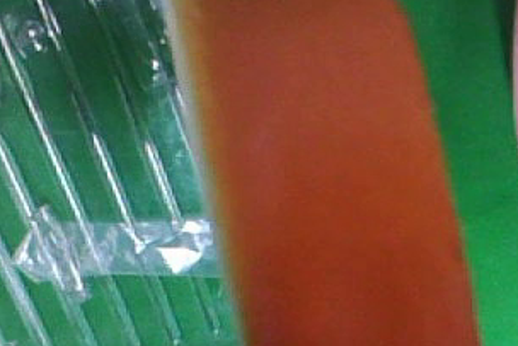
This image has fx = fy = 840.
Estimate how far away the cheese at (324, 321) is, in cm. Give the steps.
Physical span ≈ 2.0 cm
Endpoints: (246, 340), (468, 288)
Span in pixels = √((468 - 246)² + (340 - 288)²) = 228 px
Depth = focal length · physical span / span in pixels = 840 · 2.0 / 228 = 7.4 cm
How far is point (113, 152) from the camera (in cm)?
20.1
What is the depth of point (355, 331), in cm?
7.2
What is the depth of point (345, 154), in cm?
7.2
